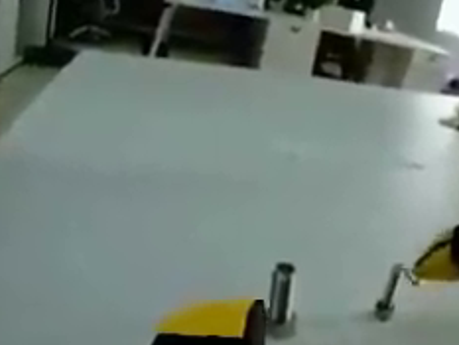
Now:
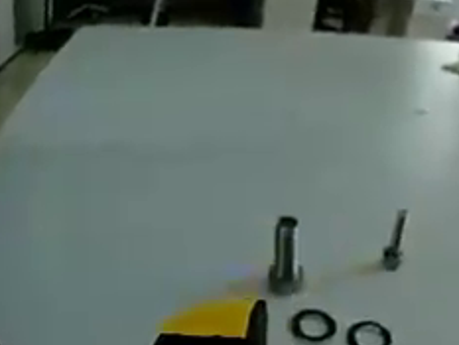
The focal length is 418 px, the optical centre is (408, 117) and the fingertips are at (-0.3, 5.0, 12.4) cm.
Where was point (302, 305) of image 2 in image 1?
out of view
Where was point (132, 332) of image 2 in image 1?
out of view
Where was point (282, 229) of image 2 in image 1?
[279, 275]
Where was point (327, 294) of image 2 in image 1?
[320, 341]
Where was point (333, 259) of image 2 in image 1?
[327, 307]
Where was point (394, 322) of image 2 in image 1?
out of view
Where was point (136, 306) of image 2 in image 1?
[126, 334]
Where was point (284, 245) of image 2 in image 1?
[280, 290]
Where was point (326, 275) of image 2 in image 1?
[318, 322]
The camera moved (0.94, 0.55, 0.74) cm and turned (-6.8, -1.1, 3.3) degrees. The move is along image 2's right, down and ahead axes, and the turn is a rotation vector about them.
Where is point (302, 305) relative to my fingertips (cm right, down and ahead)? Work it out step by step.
Same point in image 1: out of view, so can't triangulate
Depth: about 30.8 cm
Right of the camera: about -8.6 cm
Down from the camera: about 15.2 cm
Offset = (right, down, depth) - fingertips = (-8.6, 15.2, 30.8) - (-0.3, 5.0, 12.4) = (-8.3, 10.2, 18.4) cm
Between the fingers? no
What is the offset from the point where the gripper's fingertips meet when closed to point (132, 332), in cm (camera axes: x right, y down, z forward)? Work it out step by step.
Same point in image 1: out of view, so can't triangulate
Depth: about 22.8 cm
Right of the camera: about -20.3 cm
Down from the camera: about 15.8 cm
Offset = (right, down, depth) - fingertips = (-20.3, 15.8, 22.8) - (-0.3, 5.0, 12.4) = (-20.0, 10.8, 10.4) cm
Between the fingers? no
